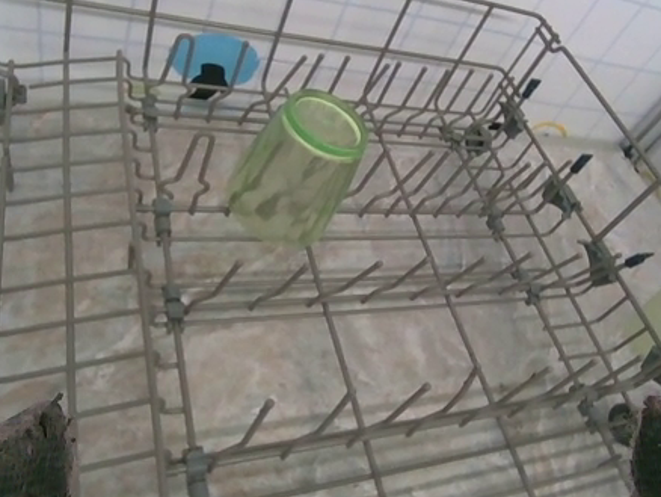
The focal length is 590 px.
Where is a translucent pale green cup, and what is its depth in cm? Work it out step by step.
Pixel: (292, 180)
Edges: (258, 238), (337, 98)
Apparent size = √((337 - 258)² + (238 - 98)²) = 161 px
Actual size ≈ 11.5 cm
Depth = focal length × actual size / apparent size = 590 × 11.5 / 161 = 42.1 cm
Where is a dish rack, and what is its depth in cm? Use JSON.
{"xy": [365, 408], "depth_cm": 42.9}
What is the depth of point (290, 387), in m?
0.418
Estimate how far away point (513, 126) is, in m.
0.614
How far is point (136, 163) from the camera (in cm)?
44.9
